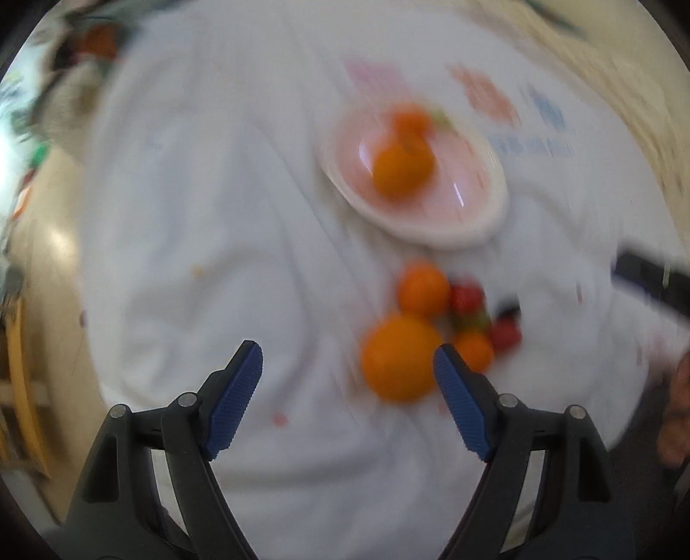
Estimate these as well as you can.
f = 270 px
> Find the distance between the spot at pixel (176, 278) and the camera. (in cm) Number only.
17.8
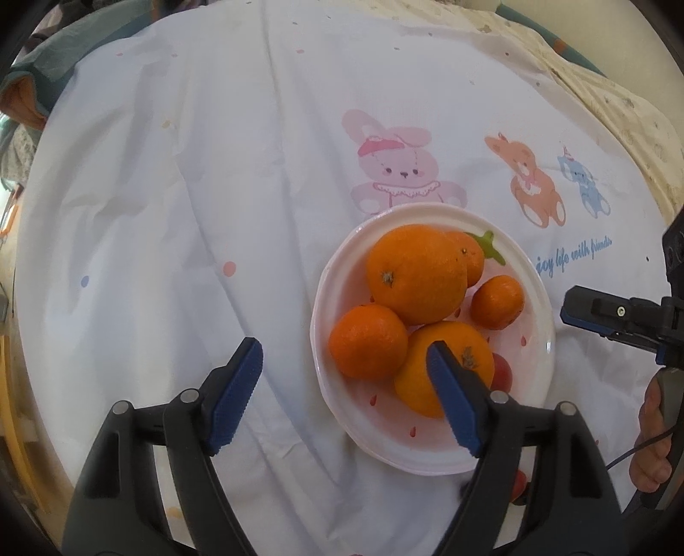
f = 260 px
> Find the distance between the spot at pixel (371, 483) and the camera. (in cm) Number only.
12.9
